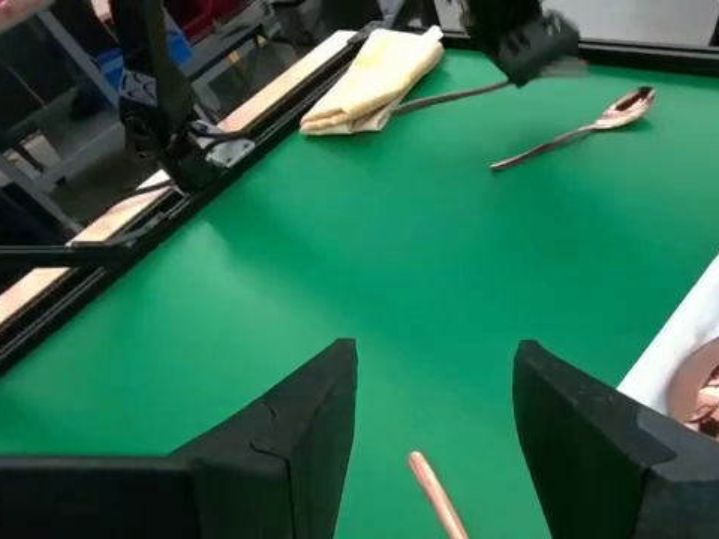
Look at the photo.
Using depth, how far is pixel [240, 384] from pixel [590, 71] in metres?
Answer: 0.478
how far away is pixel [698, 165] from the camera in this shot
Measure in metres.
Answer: 0.373
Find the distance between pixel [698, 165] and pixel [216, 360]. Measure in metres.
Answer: 0.445
